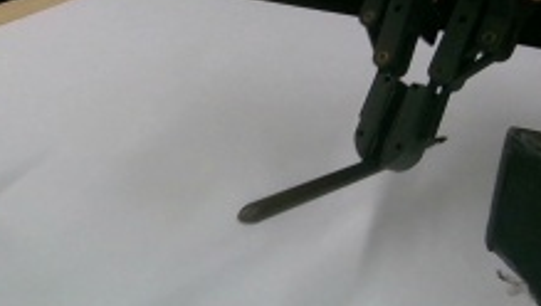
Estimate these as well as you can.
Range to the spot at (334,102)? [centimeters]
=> About 41.5 cm.
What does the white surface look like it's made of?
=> It looks like paper or a smooth sheet, with some faint creases.
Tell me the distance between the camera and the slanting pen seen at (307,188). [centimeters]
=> About 21.5 cm.
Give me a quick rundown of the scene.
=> A dark jointed gripper comes in from the top right, holding a thin dark stick at a slant over a white surface. Part of a dark, greenish boxy object shows at the right edge. A tan strip is visible in the top-left corner.
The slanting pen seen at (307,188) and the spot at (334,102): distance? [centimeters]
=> About 20.9 cm.
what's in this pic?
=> A dark robot gripper pinching a slim, round-ended stick above a white surface, with a dark boxy object partly in view on the right.
